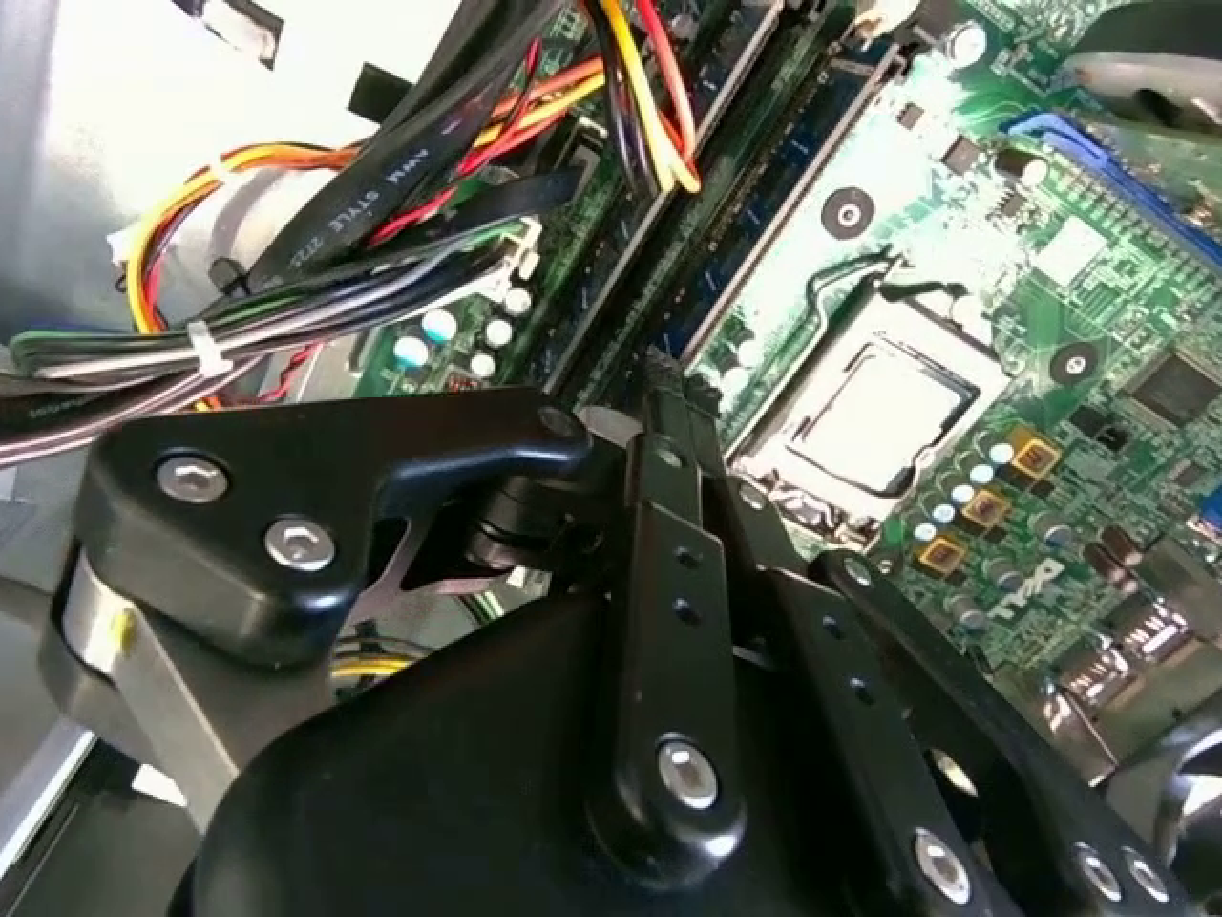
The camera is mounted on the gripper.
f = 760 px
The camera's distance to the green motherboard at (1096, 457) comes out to 0.206 m.
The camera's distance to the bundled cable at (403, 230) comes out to 0.116 m.
